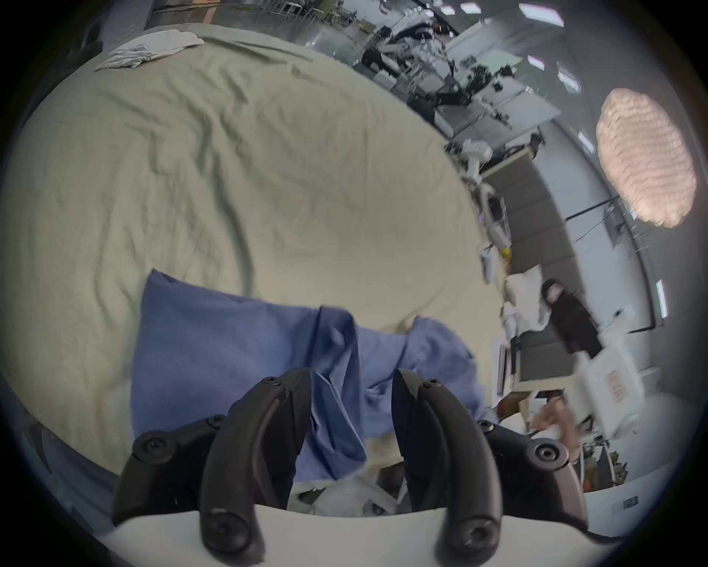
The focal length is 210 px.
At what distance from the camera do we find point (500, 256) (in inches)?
29.36

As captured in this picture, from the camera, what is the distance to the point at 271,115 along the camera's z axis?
0.233m

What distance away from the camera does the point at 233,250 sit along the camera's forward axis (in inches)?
6.84

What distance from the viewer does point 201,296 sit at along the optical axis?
140 mm

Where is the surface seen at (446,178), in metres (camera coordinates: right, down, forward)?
(0.297, -0.344, 0.583)

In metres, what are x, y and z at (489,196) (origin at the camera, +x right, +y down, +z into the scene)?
(0.568, -0.367, 0.711)

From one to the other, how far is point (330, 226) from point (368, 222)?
0.070 metres

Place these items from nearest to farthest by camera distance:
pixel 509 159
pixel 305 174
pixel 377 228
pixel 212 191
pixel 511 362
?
pixel 212 191
pixel 305 174
pixel 377 228
pixel 511 362
pixel 509 159

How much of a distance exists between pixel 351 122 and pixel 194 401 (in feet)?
1.639

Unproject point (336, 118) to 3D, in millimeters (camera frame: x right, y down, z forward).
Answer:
(-35, -326, 325)

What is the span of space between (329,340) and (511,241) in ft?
3.427

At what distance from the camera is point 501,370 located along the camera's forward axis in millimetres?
493

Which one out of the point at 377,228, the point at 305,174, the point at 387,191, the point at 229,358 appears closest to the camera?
the point at 229,358

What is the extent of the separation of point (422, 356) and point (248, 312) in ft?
0.662

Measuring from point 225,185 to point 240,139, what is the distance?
0.265 feet

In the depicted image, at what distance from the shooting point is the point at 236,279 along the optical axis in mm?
170

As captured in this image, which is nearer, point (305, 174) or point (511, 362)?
point (305, 174)

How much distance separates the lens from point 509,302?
0.656 metres

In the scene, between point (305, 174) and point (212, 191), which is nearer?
point (212, 191)

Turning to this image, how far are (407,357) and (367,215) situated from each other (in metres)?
0.202

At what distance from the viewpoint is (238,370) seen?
5.58 inches

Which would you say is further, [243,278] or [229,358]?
[243,278]

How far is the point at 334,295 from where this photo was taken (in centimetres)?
23.0
